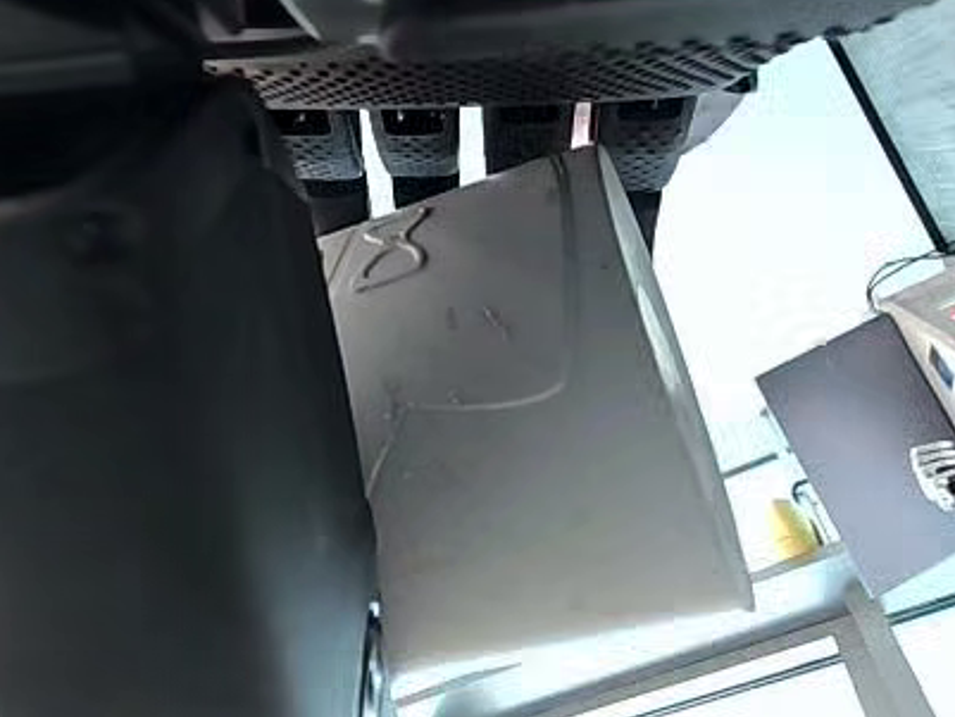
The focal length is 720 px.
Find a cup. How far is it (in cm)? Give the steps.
Pixel: (515, 427)
Opposite edges: (485, 180), (573, 636)
Size in the image = √((573 - 485)² + (636 - 180)²) = 464 px
Physical size ≈ 6.4 cm
Depth = focal length · physical size / size in the image = 720 · 6.4 / 464 = 9.9 cm
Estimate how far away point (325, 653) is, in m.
0.063
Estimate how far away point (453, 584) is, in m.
0.085
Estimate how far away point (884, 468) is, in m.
1.050
